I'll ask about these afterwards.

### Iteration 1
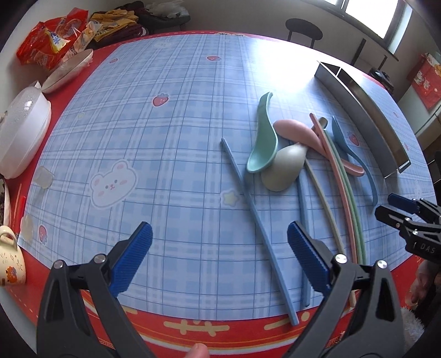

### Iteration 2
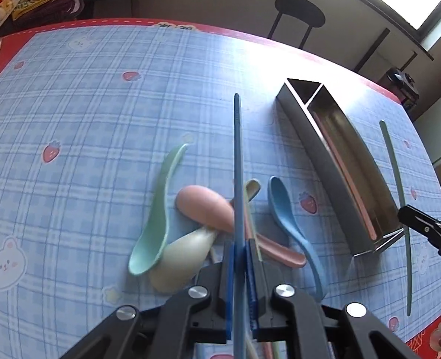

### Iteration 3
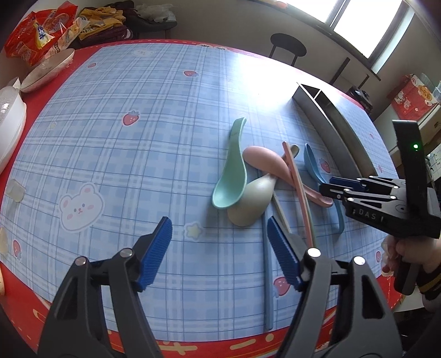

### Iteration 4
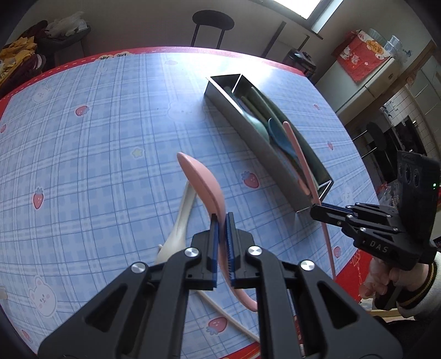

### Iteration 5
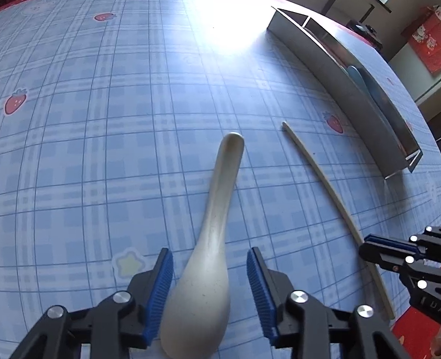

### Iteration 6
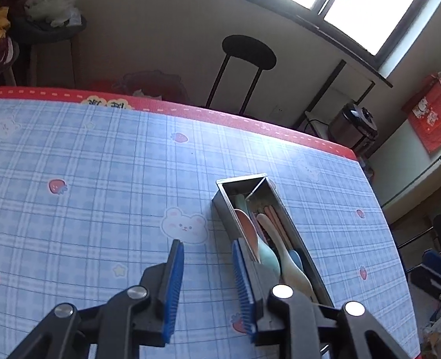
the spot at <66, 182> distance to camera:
291 mm
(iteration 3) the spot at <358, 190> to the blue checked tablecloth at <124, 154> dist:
314 mm
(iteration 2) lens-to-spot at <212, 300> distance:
76 mm
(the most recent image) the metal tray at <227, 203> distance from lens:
330 mm
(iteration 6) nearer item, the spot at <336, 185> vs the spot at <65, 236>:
the spot at <65, 236>
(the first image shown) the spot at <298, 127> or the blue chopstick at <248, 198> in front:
the blue chopstick at <248, 198>
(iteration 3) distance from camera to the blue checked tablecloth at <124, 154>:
187 mm
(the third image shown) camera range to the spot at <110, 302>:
109 mm
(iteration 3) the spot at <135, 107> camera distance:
224 mm
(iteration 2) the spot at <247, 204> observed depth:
238 mm
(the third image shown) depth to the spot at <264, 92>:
318 mm
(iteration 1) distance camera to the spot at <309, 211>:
169 mm
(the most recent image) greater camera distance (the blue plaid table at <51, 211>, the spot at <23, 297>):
the blue plaid table at <51, 211>
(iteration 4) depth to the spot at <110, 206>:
173 mm
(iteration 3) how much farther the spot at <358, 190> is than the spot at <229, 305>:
38 mm
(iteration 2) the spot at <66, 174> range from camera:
215 mm
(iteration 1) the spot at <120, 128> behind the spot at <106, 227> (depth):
55 mm
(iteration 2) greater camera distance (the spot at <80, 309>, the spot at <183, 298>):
the spot at <80, 309>
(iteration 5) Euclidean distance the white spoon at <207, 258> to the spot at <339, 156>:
173 mm
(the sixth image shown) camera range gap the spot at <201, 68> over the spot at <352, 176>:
531 mm
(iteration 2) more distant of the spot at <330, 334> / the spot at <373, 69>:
the spot at <373, 69>
